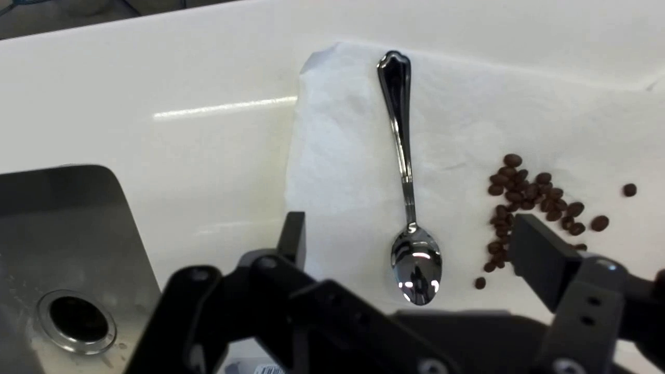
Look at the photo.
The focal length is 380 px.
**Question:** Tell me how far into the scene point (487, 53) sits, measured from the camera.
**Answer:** 8.6 inches

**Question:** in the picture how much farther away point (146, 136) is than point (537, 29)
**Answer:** 1.7 inches

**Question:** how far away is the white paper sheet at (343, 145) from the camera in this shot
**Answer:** 9.6 inches

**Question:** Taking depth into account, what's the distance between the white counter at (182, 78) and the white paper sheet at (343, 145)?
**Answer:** 4.3 inches

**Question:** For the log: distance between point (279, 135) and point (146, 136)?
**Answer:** 3.6 inches

